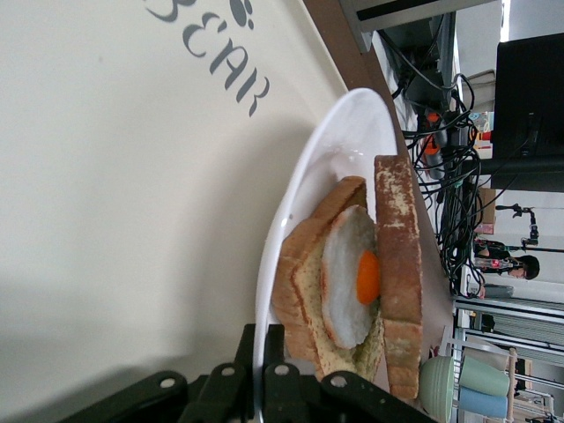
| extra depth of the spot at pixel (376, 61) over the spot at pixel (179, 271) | 0.233 m |
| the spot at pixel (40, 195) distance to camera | 0.097 m |
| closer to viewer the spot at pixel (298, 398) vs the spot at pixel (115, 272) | the spot at pixel (298, 398) |
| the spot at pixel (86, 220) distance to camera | 0.109 m |
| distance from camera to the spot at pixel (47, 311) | 0.100 m |
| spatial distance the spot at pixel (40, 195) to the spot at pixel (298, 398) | 0.094 m |
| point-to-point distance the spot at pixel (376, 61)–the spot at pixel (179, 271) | 0.336 m |
